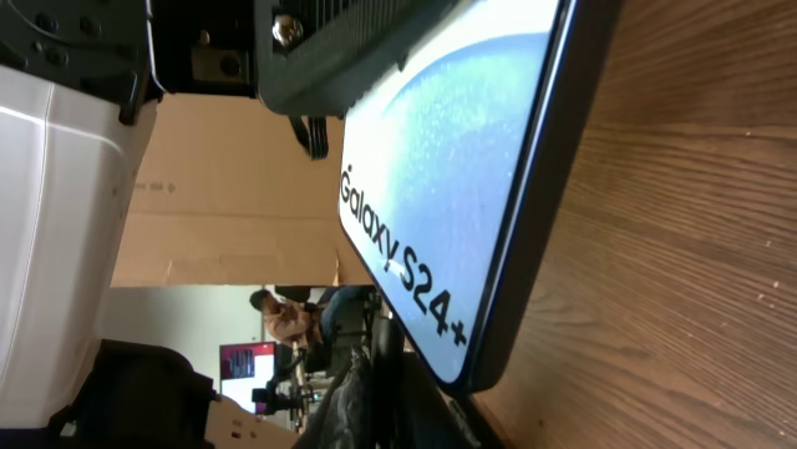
Operator: How far is the phone near (466, 124) from the fingertips, broken down into sideways, up-down and forward-back (cm)?
Robot: right: 1.0, up: 6.0, back: 1.5
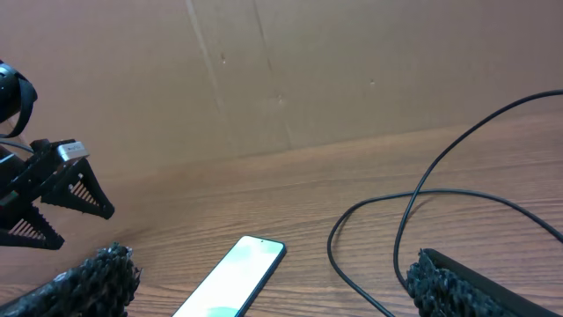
Operator: How far is the phone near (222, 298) from the fingertips, broken down into sideways, up-down and forward-back (cm)?
Robot: left: 6.4, down: 20.3, forward: 14.9
